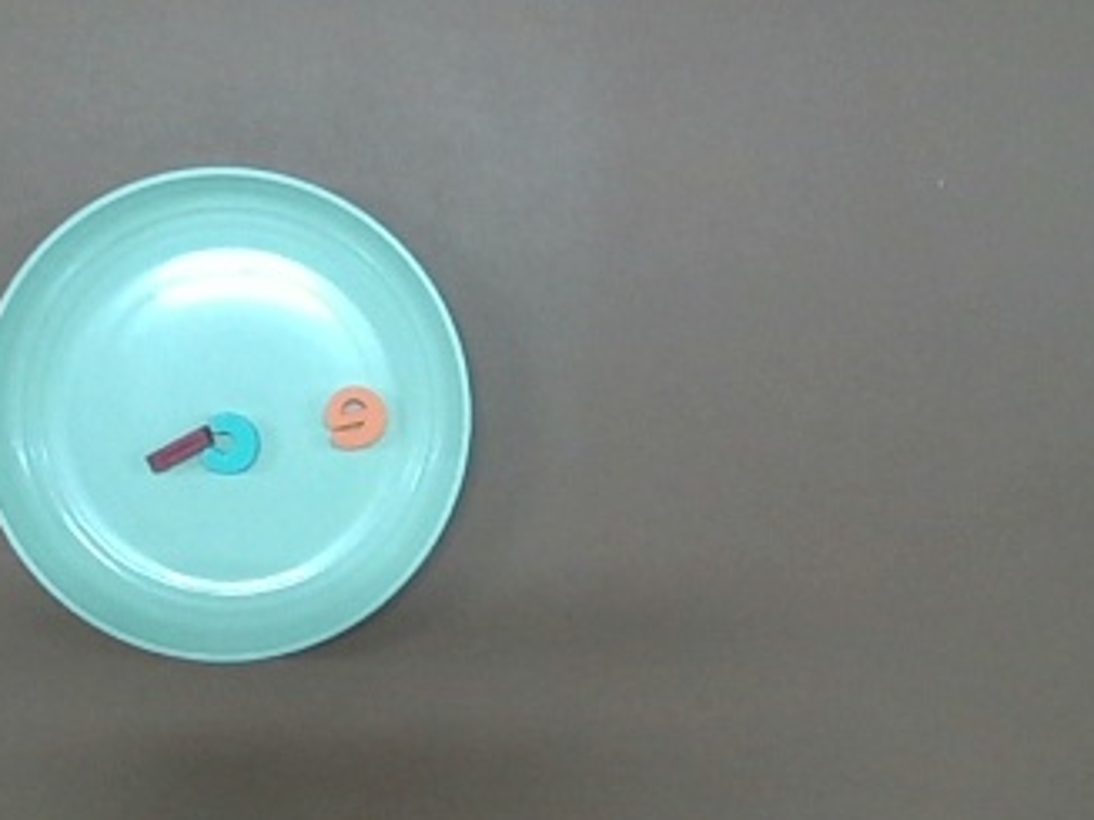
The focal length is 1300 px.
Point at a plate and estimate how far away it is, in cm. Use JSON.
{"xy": [215, 319], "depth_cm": 53.8}
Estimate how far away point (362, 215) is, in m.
0.513
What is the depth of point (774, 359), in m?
0.553
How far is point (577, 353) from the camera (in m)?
0.550
